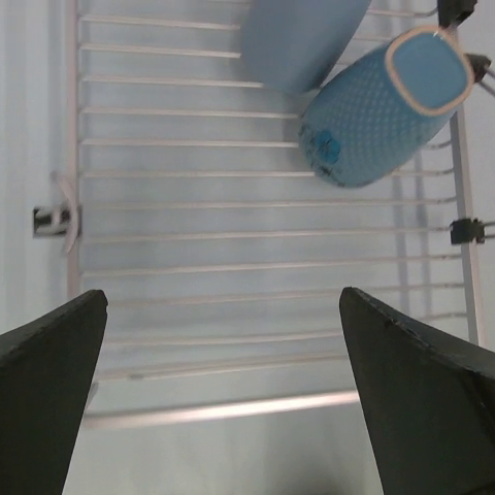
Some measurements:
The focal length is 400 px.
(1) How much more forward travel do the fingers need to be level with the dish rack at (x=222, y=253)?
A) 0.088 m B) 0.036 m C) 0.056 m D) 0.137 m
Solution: D
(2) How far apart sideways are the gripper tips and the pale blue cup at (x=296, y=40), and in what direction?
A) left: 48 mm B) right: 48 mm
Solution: B
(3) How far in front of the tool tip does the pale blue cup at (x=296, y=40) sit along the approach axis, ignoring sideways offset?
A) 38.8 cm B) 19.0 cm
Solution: B
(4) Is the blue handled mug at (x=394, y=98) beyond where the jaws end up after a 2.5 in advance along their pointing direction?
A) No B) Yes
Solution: B
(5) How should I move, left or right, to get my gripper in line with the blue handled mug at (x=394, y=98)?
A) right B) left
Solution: A
